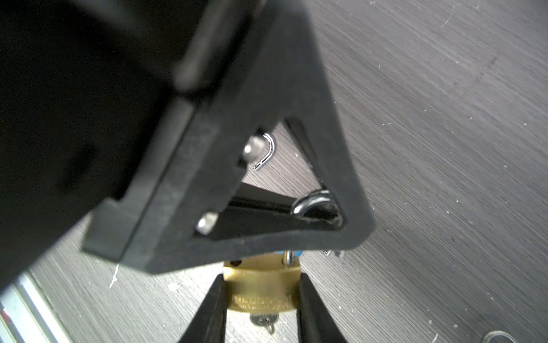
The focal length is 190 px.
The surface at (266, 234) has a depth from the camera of 0.062 m.
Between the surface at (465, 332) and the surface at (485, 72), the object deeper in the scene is the surface at (485, 72).
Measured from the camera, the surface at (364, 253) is 0.193 m away.
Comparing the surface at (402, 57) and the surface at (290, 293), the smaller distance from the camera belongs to the surface at (290, 293).
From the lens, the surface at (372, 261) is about 0.191 m away.
